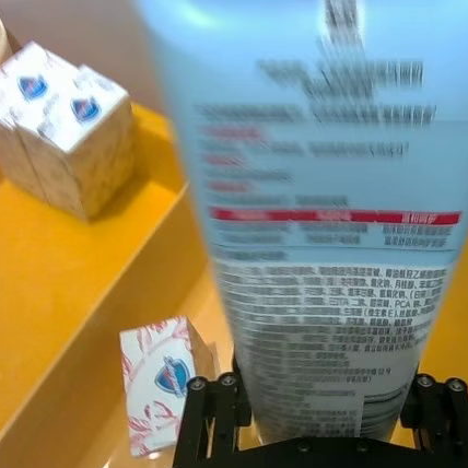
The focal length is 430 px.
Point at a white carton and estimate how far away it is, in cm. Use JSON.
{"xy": [78, 141], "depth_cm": 25.5}
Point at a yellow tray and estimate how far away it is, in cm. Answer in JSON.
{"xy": [60, 465], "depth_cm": 23.5}
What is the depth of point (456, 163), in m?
0.071
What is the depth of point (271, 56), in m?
0.060
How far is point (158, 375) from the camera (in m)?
0.210
